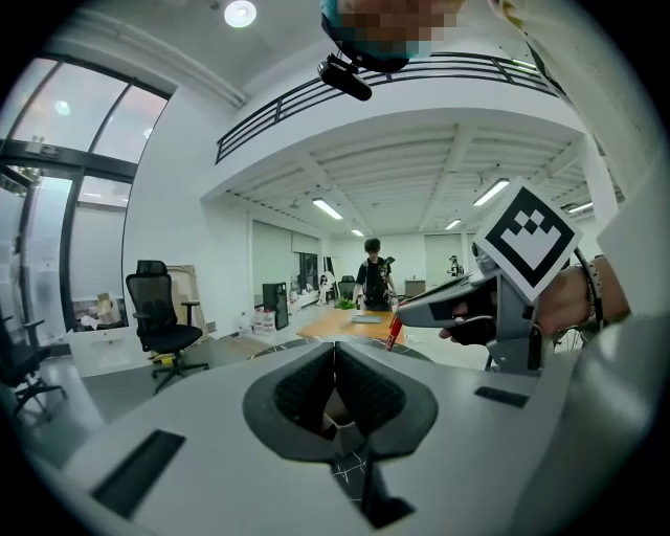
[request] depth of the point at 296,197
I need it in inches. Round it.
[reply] about 110 in
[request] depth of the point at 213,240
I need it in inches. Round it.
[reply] about 90 in
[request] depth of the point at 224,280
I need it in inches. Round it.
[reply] about 99 in
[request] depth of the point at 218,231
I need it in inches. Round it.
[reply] about 93 in
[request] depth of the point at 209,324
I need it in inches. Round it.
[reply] about 85 in
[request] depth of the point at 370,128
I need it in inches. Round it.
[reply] about 41 in
